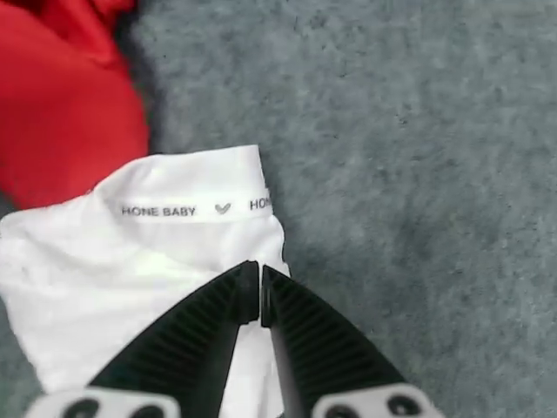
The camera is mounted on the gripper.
Depth of the spot at pixel column 124, row 316 from the viewer? Answer in a sentence. Measured from the camera, the spot at pixel column 124, row 316 is 14.8 cm away.
The spot at pixel column 34, row 191 is how far from the camera? Answer in a sentence. The spot at pixel column 34, row 191 lies at roughly 13.9 cm from the camera.
So how far away from us is the spot at pixel column 34, row 252 in this picture? Answer in a sentence. From where the picture was taken, the spot at pixel column 34, row 252 is about 13.7 cm away.
I'd like the distance from the camera to the spot at pixel column 470, row 125. Answer in a sentence. From the viewpoint of this photo, the spot at pixel column 470, row 125 is 18.5 cm away.
